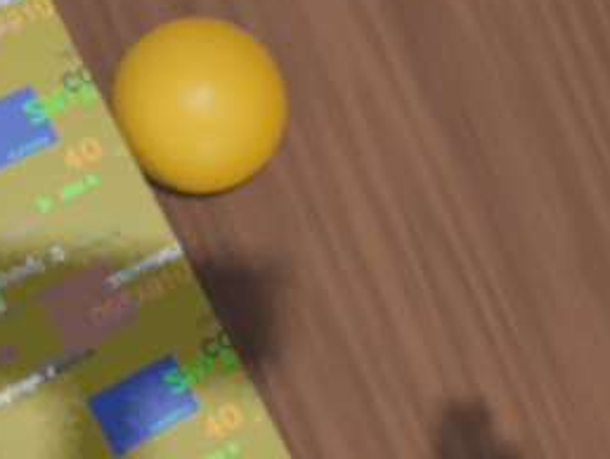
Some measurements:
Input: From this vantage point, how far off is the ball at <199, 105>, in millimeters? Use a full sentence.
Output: The camera is separated from the ball at <199, 105> by 216 mm.
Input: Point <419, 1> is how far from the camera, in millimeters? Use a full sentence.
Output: Measured from the camera, point <419, 1> is 274 mm away.
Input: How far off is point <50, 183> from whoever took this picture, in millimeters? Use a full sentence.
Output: From the lens, point <50, 183> is about 215 mm away.
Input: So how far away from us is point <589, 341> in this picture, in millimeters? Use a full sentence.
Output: Point <589, 341> lies at roughly 275 mm from the camera.
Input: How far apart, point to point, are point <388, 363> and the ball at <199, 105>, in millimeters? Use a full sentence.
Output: Taking depth into account, point <388, 363> and the ball at <199, 105> are 92 mm apart.
